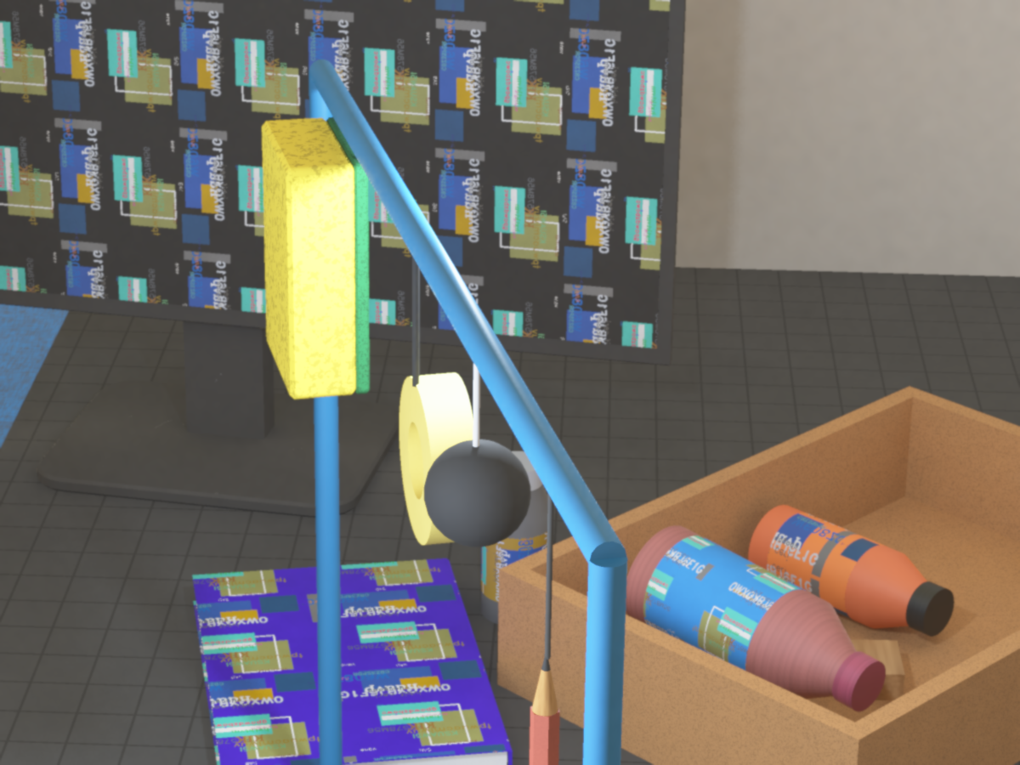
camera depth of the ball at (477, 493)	1.02 m.
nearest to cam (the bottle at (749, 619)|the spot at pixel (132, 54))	The bottle at (749, 619).
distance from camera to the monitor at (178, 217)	1.84 m.
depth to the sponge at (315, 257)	1.22 m.
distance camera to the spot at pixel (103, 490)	1.84 m.
